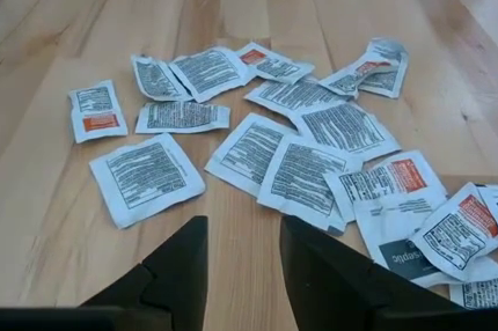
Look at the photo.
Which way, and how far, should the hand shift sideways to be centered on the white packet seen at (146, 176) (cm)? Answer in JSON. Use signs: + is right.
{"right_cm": -4.8}
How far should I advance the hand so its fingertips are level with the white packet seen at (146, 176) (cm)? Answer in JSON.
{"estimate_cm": 10.4}
